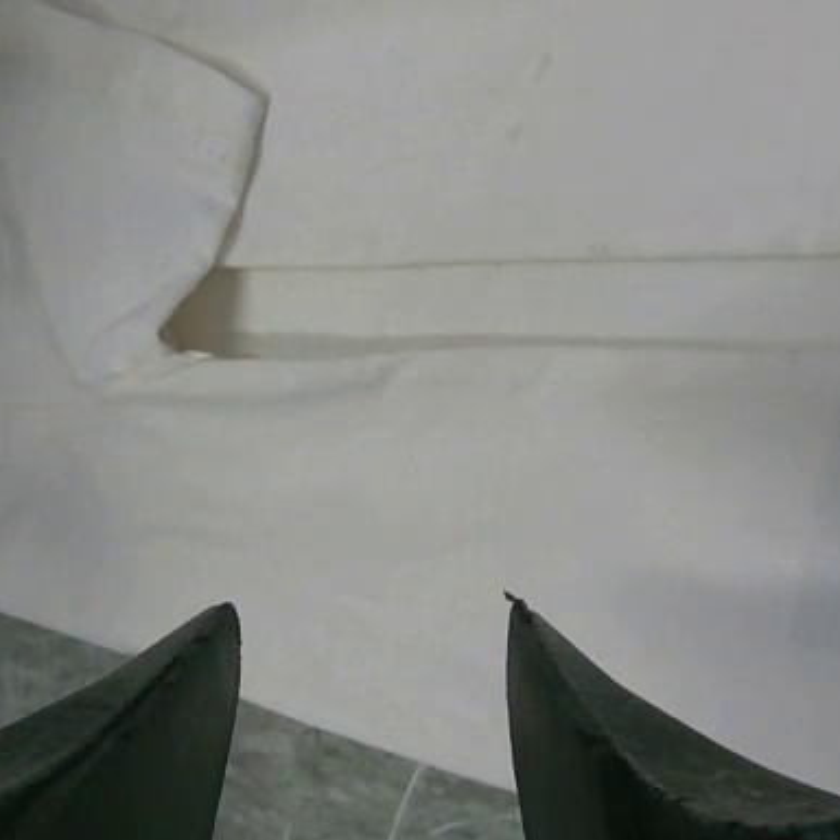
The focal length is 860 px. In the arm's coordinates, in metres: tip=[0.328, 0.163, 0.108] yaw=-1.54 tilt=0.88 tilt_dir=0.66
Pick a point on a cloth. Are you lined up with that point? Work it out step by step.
Cloth: at (808, 541)
Where the gripper would land if lowered vertically: (594, 531)
Offset right in the picture ~ 0.052 m
Offset up in the picture ~ 0.004 m
Picture right, in the arm's axes = (cos(yaw), sin(yaw)) = (cos(-1.54), sin(-1.54)) = (0.031, -1.000)
Picture up, in the arm's axes = (-sin(yaw), cos(yaw)) = (1.000, 0.031)
Move = offset right * picture right + offset up * picture up = 0.052 * (0.031, -1.000) + 0.004 * (1.000, 0.031) = (0.006, -0.052) m
Target = tip + move = (0.328, 0.163) + (0.006, -0.052) = (0.334, 0.111) m
Length of the move = sqrt(0.006**2 + (-0.052)**2) = 0.052 m
Lined up (within 0.02 m)? 0.052 >= 0.02, so no
